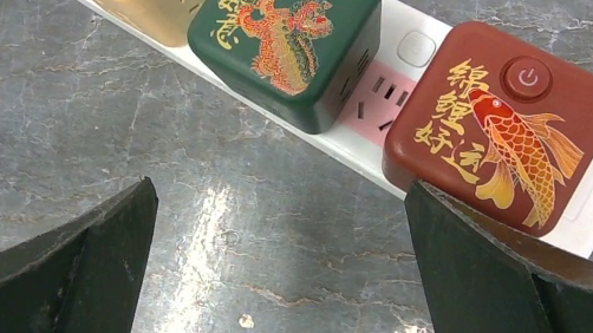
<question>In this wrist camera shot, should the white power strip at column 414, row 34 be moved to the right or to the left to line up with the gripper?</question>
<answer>left</answer>
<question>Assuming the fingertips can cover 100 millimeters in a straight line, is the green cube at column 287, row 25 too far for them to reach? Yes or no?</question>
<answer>no</answer>
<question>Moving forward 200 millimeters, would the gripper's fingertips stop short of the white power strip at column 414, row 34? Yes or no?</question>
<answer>no</answer>
